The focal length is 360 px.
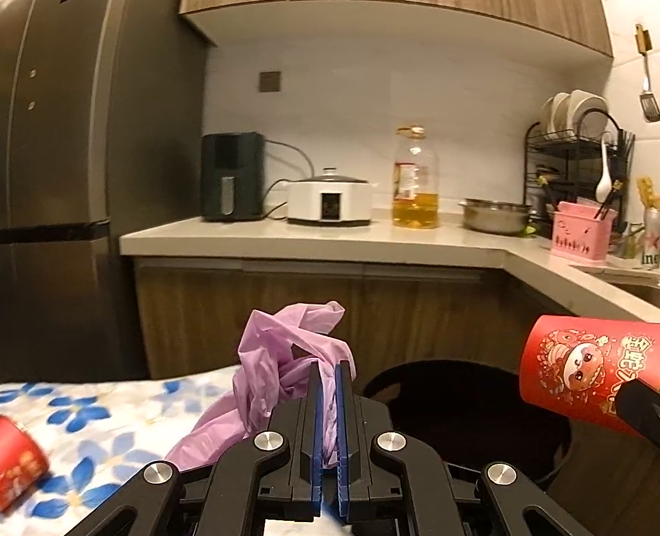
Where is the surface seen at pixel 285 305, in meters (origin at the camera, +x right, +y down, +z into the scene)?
(-0.108, 0.090, 0.856)

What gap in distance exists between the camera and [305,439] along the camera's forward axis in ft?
0.258

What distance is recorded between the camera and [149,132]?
0.915 metres

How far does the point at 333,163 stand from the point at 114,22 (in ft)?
3.024

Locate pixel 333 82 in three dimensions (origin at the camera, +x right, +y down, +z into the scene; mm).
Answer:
(14, -722, 1247)

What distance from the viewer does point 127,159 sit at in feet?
2.703

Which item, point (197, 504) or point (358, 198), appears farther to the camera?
point (358, 198)

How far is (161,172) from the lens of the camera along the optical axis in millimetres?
1021

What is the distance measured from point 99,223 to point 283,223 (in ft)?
1.762

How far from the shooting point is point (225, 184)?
3.488 feet

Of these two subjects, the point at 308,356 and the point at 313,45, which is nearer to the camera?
the point at 308,356

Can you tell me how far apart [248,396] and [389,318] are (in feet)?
2.455

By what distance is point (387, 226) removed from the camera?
110.4cm

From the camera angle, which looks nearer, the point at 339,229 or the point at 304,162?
the point at 339,229

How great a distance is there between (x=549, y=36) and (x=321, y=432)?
1.368m

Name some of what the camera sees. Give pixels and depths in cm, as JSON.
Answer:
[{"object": "black bin", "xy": [474, 421], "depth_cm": 39.5}, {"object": "floral counter", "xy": [113, 439], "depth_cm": 31.9}]

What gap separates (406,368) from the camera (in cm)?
39.9

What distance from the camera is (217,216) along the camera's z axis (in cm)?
108.5
